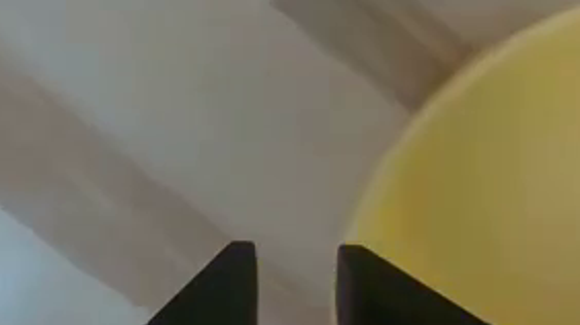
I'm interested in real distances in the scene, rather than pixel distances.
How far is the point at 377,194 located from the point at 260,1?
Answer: My estimate is 5.1 cm.
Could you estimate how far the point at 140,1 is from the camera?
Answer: It's roughly 15.5 cm from the lens.
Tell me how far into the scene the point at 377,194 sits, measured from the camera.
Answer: Roughly 15.2 cm from the viewpoint.
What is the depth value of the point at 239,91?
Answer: Maybe 16.0 cm.
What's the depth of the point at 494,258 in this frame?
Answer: The depth is 15.3 cm.
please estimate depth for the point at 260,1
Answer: That's 15.2 cm.
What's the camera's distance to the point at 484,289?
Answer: I'd estimate 15.5 cm.
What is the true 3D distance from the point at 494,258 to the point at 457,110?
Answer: Estimated: 3.5 cm.
